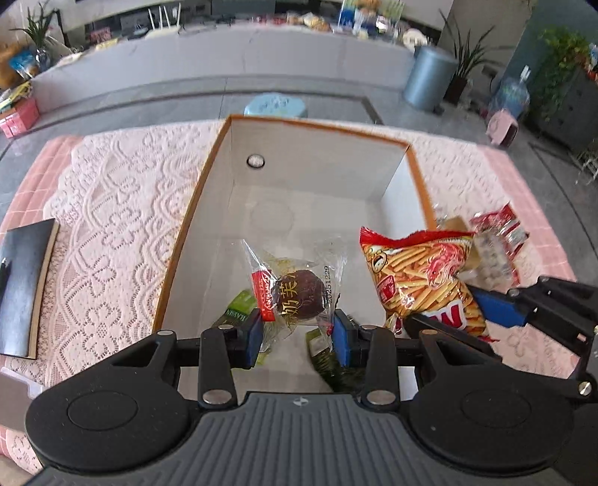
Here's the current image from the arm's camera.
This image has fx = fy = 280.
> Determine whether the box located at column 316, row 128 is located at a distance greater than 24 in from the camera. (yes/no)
no
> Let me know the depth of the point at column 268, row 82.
~52.5 in
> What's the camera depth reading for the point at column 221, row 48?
~46.1 in
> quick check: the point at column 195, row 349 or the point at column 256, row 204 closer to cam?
the point at column 195, row 349
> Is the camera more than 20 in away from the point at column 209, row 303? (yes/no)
no
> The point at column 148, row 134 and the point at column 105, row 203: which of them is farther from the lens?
the point at column 148, row 134
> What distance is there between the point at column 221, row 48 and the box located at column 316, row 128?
~54.2 in
